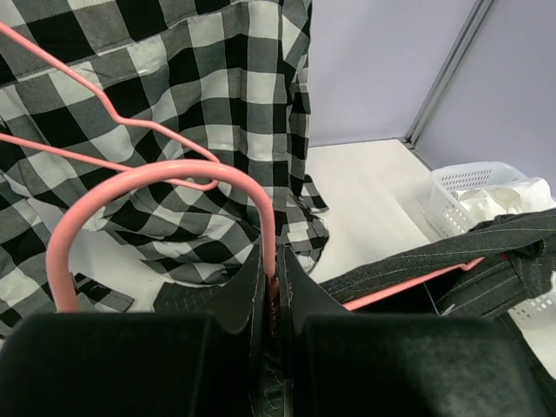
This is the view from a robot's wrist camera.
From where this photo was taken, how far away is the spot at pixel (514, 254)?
Around 24.0 cm.
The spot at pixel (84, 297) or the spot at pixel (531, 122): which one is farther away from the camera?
That's the spot at pixel (531, 122).
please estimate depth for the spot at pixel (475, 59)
Roughly 79.7 cm.
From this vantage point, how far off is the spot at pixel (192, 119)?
About 48.0 cm from the camera.
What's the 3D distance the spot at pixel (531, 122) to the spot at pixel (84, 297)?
Approximately 88.8 cm.
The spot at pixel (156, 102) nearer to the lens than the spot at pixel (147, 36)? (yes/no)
no
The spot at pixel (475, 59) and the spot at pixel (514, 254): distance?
74.3 cm
